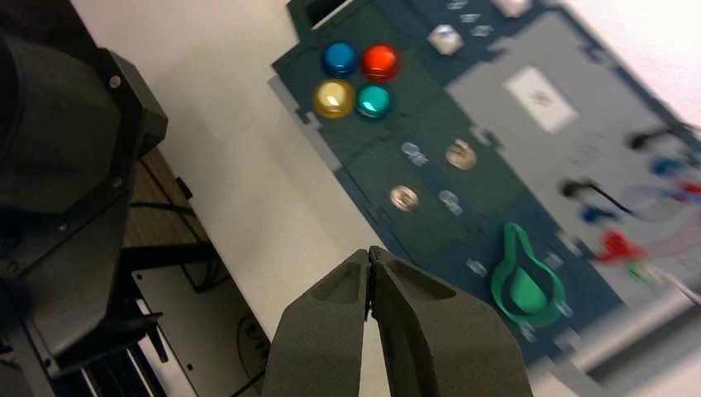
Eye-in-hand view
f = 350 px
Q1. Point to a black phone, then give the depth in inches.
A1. I can't find the black phone in this picture.

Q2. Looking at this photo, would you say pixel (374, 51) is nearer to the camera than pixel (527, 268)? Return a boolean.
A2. False

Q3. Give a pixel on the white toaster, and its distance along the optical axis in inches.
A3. There isn't a white toaster in this view.

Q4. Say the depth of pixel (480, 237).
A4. Around 10.2 in

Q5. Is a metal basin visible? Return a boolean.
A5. False

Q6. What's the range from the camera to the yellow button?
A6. Around 11.1 in

